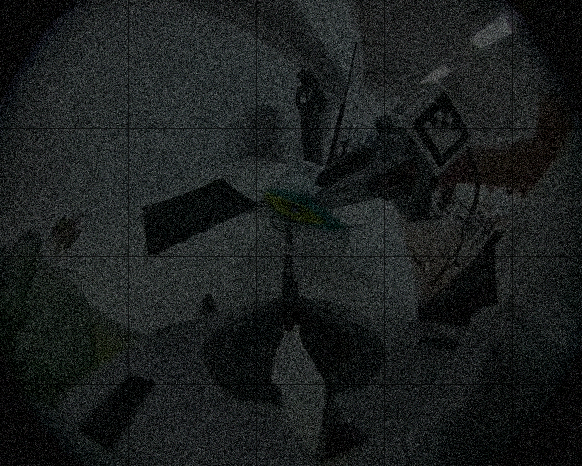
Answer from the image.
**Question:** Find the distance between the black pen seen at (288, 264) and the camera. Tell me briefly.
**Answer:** About 13.4 cm.

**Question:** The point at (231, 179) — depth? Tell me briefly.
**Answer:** Roughly 35.0 cm.

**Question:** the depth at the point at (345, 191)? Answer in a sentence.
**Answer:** The depth is 14.8 cm.

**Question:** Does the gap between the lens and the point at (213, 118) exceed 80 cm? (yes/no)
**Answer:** no

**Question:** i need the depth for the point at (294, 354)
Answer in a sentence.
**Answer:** That's 10.0 cm.

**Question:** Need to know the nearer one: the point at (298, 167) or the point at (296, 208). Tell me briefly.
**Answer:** Should be the point at (296, 208).

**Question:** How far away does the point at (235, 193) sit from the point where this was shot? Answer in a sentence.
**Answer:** Its depth is about 27.7 cm.

